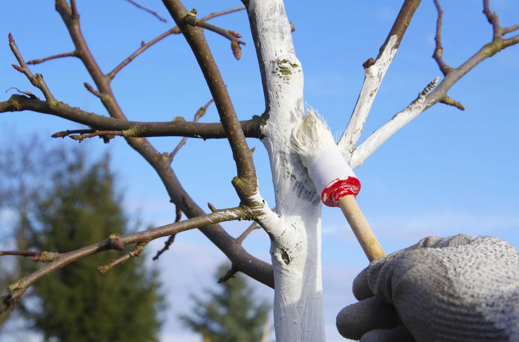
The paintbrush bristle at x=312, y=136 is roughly five centimetres across.
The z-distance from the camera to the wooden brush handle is fifty-three centimetres.
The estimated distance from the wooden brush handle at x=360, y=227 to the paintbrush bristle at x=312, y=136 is nine centimetres.
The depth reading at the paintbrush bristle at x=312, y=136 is fifty-six centimetres.
